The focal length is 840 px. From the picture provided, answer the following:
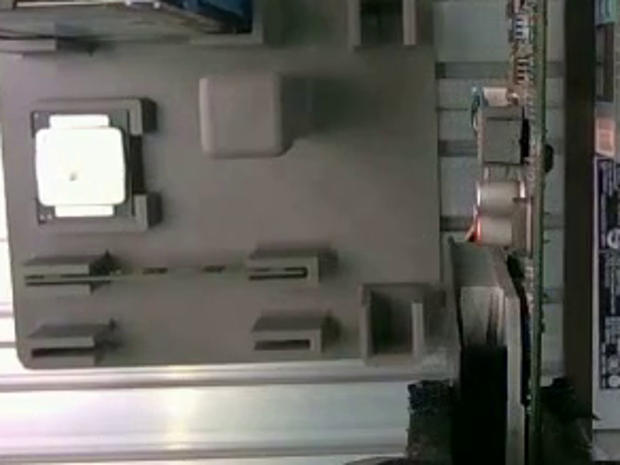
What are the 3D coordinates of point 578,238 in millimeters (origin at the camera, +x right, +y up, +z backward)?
(135, -4, -409)

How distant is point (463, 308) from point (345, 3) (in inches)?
11.78

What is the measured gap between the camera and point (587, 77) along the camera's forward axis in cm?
39.3

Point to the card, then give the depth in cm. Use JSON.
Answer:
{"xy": [495, 359], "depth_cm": 14.0}

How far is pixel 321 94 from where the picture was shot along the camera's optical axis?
0.42 m

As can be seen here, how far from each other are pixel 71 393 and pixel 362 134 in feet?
0.68

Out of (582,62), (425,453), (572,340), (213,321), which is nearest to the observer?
(425,453)

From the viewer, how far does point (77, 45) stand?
1.382ft

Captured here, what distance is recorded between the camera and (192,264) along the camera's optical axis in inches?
17.52

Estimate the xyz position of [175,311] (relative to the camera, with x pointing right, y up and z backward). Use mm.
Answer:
(-67, -39, -450)

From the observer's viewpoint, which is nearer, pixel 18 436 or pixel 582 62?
pixel 582 62

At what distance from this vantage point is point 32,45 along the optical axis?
1.302 feet

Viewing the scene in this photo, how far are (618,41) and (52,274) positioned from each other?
0.950 ft

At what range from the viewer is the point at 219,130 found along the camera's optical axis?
291 mm

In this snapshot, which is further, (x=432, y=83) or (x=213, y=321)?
(x=213, y=321)

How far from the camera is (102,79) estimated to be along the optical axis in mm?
433

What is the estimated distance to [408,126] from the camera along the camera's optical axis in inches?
16.58

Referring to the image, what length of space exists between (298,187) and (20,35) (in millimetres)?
145
